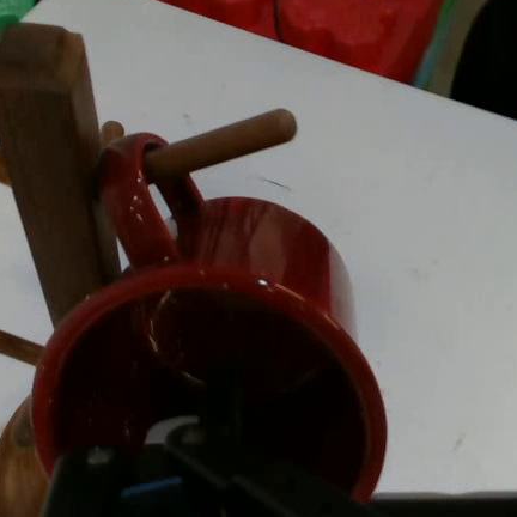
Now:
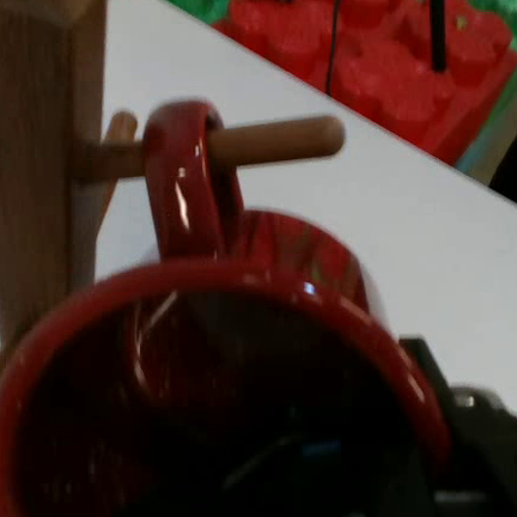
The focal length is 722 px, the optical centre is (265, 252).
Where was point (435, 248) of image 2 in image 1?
[407, 164]
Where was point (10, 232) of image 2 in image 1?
[48, 251]
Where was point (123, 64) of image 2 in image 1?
hidden
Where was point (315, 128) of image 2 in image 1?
[270, 123]
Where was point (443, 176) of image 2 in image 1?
[402, 94]
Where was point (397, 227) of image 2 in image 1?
[369, 153]
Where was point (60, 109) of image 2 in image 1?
[71, 152]
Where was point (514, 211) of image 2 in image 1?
[473, 112]
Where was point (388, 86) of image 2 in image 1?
[334, 16]
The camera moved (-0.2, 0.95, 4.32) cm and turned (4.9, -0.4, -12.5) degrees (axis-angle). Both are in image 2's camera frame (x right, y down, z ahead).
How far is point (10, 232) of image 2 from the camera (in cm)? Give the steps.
In image 1: (48, 251)
Lens distortion: small
Corrected for the turn = (48, 251) rotated by (-4.9, 0.4, 12.5) degrees = (52, 266)
Disparity in x = 52 − 10 = 42 px
Pixels from centre = 52 − 265 = -213 px
Depth = (focal length × move right − pixels from centre × move ahead) ÷ disparity = (722 × (-0.2) − (-213) × 4.32) ÷ 42 = (-144.4 − (-920.16)) ÷ 42 = 775.76 ÷ 42 = 18.5 cm
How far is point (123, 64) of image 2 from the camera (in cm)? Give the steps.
In image 1: hidden, so can't triangulate
Depth by eye ≈ 65.0 cm
